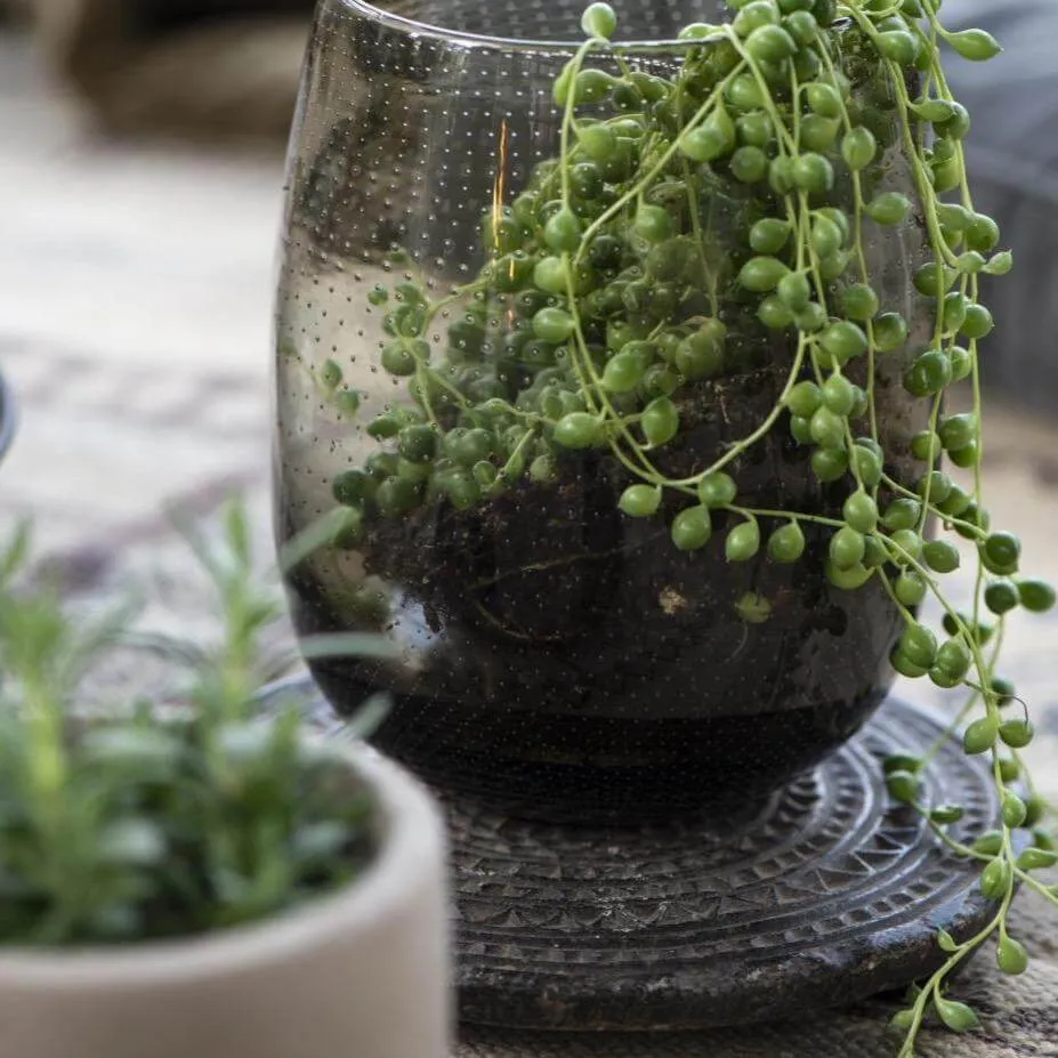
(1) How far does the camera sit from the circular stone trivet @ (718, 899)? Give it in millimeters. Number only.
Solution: 570
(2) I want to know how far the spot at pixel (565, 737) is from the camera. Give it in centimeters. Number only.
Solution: 56.6
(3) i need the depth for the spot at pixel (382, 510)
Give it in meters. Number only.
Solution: 0.567
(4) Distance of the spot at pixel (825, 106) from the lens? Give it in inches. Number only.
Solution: 20.4
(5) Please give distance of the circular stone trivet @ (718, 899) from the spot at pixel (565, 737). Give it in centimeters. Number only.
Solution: 4.7
